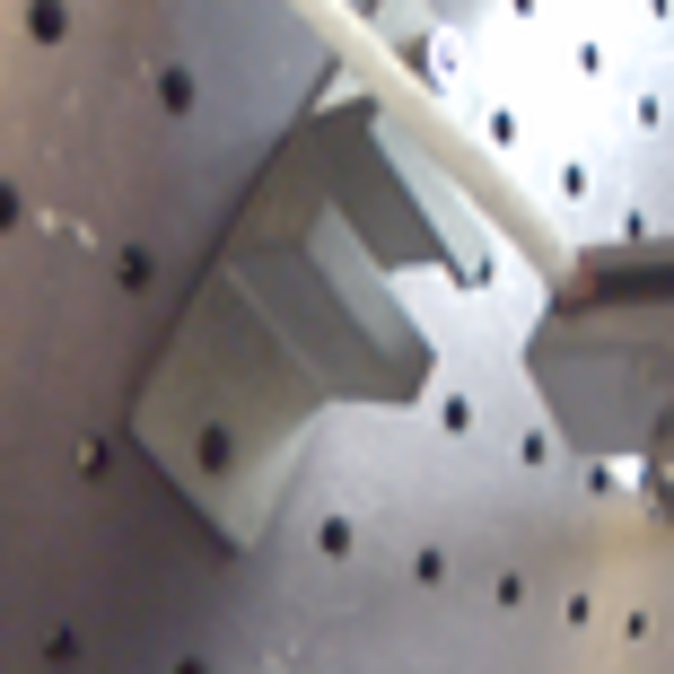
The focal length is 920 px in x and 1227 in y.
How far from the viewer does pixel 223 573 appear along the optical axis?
167 millimetres

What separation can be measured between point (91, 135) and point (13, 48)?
0.018 metres

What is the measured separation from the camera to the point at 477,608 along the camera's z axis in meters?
0.203

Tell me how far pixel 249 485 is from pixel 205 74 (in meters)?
0.057

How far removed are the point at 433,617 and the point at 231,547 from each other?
0.171 feet

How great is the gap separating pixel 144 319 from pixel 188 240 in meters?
0.014

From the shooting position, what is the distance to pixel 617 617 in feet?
0.760

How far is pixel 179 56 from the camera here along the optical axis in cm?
16.1

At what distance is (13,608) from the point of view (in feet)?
0.474

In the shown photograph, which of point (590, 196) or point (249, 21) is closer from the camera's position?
point (249, 21)

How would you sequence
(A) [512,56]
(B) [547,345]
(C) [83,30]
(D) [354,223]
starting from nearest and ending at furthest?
(B) [547,345] → (C) [83,30] → (D) [354,223] → (A) [512,56]

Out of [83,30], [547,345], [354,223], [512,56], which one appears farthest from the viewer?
[512,56]

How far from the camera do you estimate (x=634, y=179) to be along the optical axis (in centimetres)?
23.4

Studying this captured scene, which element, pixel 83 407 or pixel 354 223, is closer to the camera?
pixel 83 407

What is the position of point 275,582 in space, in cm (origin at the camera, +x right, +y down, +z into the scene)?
(-1.2, 3.5, 17.3)

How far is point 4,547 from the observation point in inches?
5.66

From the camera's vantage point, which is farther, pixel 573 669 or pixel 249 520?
pixel 573 669

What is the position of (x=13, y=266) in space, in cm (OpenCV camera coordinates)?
(-5.3, -0.9, 14.5)

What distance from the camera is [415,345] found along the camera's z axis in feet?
0.505

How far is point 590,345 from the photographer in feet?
0.401

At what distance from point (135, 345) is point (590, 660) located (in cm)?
13.6

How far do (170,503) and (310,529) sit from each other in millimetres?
30

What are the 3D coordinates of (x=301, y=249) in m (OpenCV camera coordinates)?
(-0.005, -0.010, 0.144)
